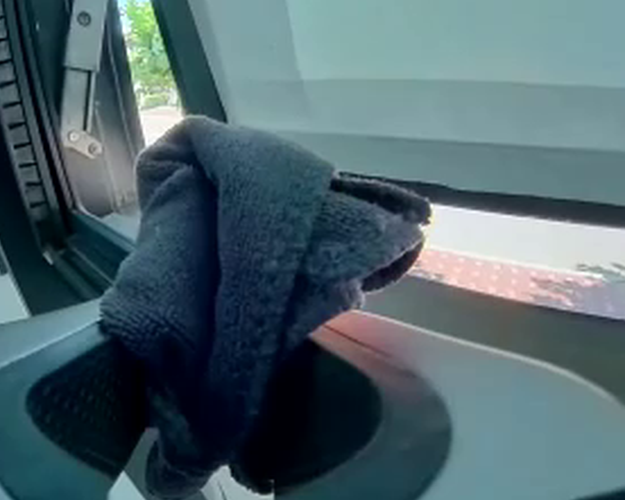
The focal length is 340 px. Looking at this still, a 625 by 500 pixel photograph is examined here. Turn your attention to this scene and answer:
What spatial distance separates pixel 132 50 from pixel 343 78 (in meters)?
0.192

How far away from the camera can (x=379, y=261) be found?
0.080 m

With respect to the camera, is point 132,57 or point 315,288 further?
point 132,57

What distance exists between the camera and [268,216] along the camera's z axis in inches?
3.23

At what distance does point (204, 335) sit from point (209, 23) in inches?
10.86

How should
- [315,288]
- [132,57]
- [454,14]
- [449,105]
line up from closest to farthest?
[315,288] < [454,14] < [449,105] < [132,57]

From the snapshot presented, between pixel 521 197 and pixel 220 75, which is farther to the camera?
pixel 220 75

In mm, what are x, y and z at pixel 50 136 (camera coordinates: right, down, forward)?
(-174, -66, 177)

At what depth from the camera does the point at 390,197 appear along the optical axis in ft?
0.281

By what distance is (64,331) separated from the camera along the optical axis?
7.2 centimetres

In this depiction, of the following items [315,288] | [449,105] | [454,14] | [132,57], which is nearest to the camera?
[315,288]

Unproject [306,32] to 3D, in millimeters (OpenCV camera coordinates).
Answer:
(3, -155, 217)

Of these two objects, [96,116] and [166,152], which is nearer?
[166,152]

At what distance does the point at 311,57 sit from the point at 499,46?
129mm

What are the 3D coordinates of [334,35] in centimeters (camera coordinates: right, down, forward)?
(2.2, -14.6, 21.0)

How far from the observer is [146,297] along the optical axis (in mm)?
77

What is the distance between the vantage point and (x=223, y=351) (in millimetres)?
81

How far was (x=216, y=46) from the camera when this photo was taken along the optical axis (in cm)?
25.7

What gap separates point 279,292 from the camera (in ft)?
0.256

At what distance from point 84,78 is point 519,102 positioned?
0.993 feet

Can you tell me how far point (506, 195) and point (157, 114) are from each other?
11.29 inches

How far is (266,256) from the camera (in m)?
0.079

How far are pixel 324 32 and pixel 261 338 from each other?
217mm
